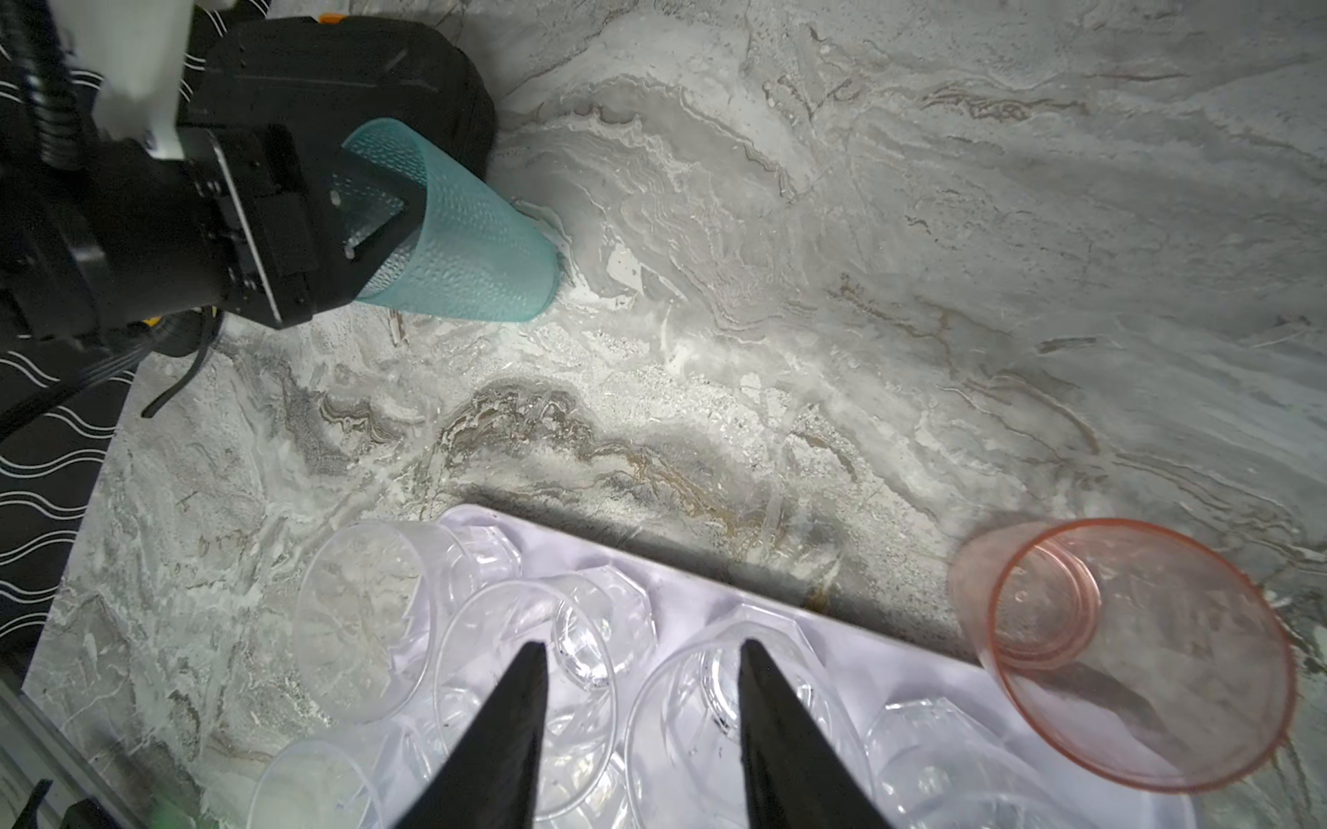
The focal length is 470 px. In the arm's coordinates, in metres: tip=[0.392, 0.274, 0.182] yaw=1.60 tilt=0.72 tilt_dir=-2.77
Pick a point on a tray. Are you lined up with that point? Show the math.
Tray: at (878, 669)
Where the gripper would land if it went straight down: (733, 573)
Error right in the picture ≈ 0.068 m
Error up in the picture ≈ -0.037 m
Picture right, in the arm's axes = (cos(yaw), sin(yaw)) = (cos(1.60), sin(1.60)) = (-0.029, 1.000)
Picture up, in the arm's axes = (-sin(yaw), cos(yaw)) = (-1.000, -0.029)
Move = error right × picture right + error up × picture up = 0.068 × (-0.029, 1.000) + (-0.037) × (-1.000, -0.029) = (0.035, 0.069) m
Goal = tip + move = (0.392, 0.274) + (0.035, 0.069) = (0.427, 0.343) m
Length of the move = √(0.035² + 0.069²) = 0.077 m
Lined up (within 0.02 m)? 0.077 ≥ 0.02, so no
